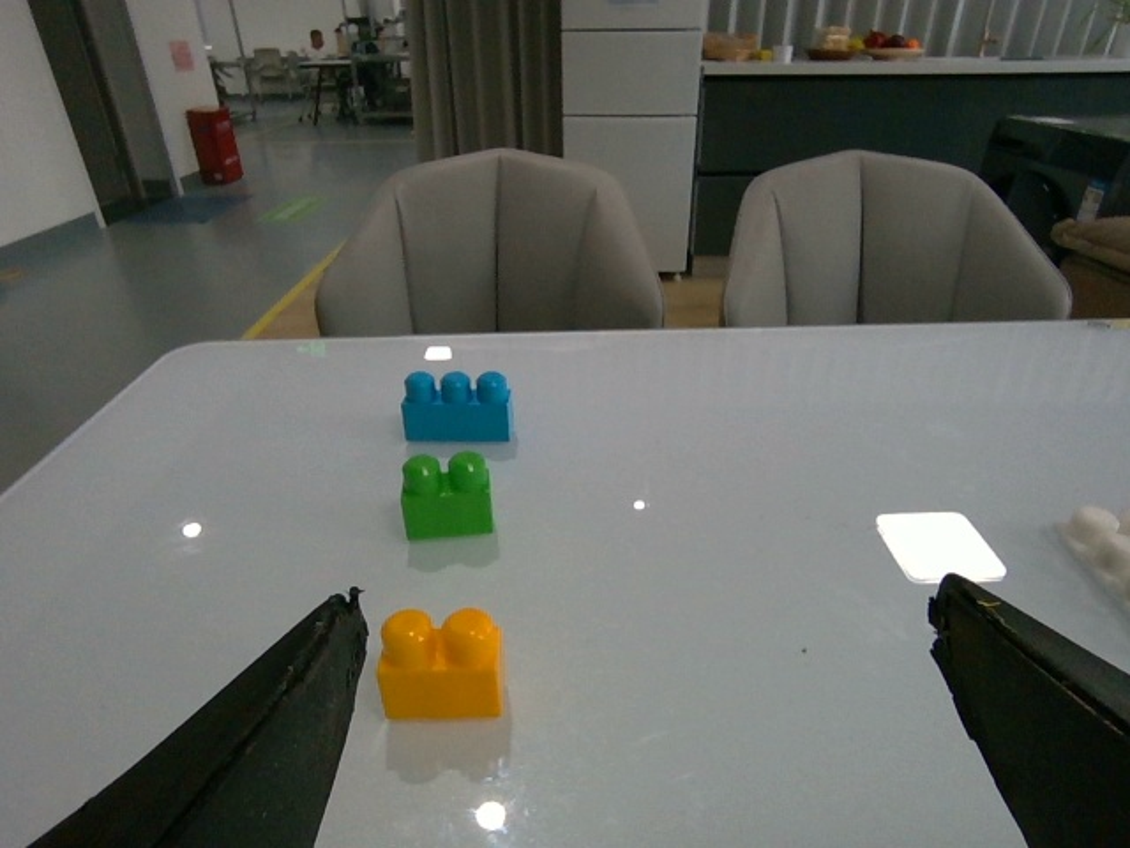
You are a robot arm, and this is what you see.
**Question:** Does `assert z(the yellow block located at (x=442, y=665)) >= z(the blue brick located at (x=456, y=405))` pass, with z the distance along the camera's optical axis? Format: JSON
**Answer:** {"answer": "no"}

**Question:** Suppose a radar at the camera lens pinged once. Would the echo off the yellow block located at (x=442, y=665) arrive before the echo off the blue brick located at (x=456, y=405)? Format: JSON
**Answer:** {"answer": "yes"}

